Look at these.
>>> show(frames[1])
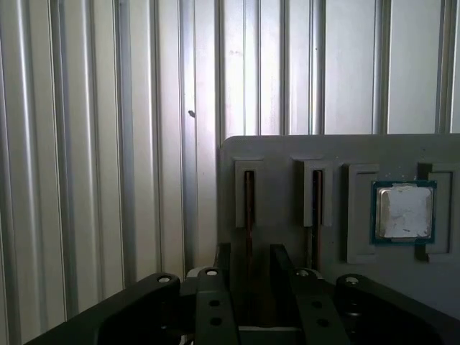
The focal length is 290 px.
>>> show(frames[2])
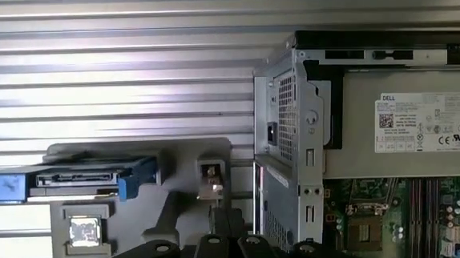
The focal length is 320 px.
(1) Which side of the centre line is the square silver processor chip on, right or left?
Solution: left
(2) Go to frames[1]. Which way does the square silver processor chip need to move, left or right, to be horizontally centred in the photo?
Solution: left
